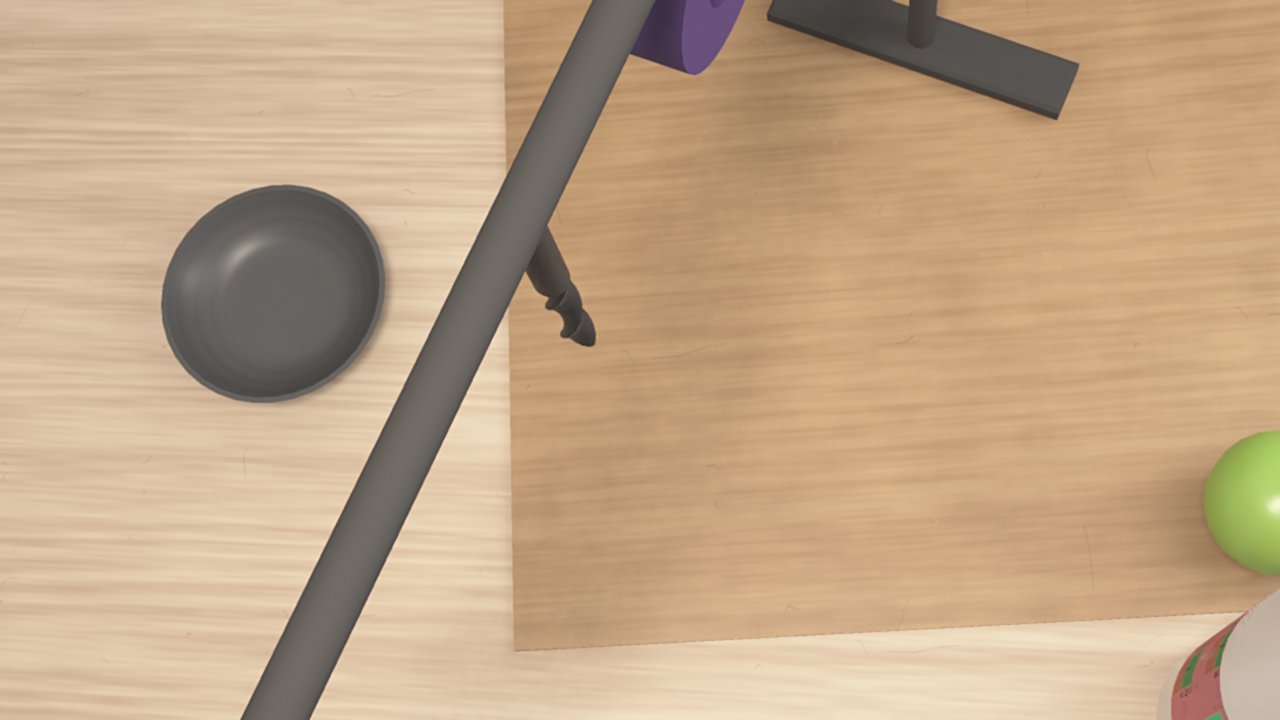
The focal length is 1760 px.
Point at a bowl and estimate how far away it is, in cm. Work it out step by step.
Pixel: (273, 293)
Edges: (191, 375), (354, 212)
Size in pixels = √((354 − 191)² + (375 − 212)²) = 231 px
True size ≈ 11.7 cm
Depth = focal length × true size ÷ size in pixels = 1760 × 11.7 ÷ 231 = 89.1 cm
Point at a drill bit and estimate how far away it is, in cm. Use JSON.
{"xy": [560, 291], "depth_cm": 46.8}
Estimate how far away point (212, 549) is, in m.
0.89
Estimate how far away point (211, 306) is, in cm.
91.8
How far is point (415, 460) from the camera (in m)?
0.40
